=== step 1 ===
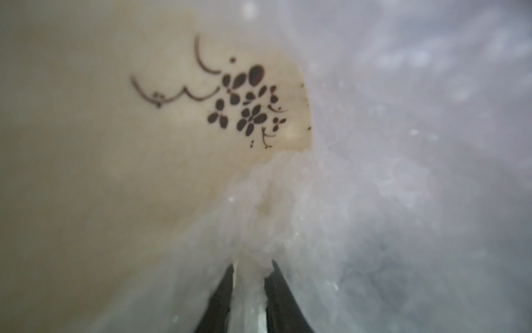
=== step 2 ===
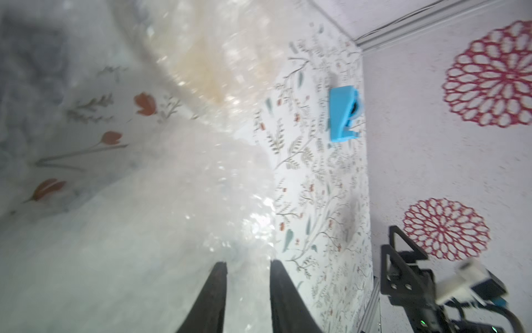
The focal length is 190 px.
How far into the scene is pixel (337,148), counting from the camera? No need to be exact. 346mm
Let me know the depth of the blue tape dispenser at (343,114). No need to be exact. 339mm
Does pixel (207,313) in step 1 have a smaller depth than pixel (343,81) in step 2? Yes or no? Yes
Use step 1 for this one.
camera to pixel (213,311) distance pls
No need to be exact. 63mm
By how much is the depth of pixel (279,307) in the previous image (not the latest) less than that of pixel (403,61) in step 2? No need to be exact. 469mm
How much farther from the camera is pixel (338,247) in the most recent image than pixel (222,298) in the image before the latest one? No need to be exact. 285mm
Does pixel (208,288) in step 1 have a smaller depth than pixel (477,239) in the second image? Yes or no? Yes
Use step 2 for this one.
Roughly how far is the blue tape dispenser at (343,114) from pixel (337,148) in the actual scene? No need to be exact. 59mm
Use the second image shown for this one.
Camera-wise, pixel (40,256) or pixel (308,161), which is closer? Pixel (40,256)
